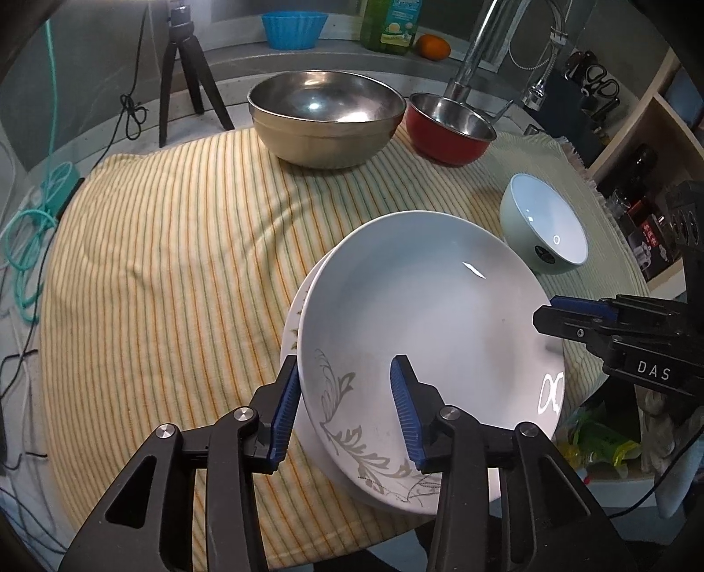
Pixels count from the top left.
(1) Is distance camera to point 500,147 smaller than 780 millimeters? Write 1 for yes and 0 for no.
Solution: 1
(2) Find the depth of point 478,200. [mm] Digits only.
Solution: 259
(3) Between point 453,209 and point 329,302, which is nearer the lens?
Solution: point 329,302
